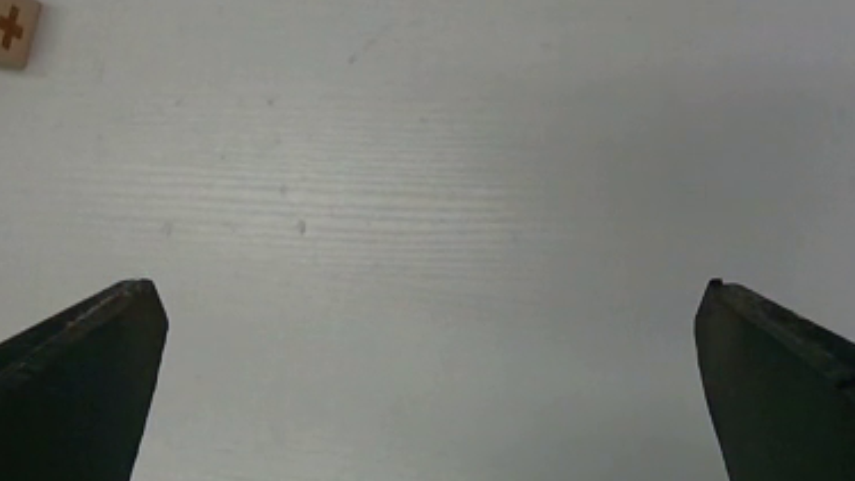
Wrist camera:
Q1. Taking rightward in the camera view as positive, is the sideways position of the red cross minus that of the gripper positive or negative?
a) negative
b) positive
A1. a

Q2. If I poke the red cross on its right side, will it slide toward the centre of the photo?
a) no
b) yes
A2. a

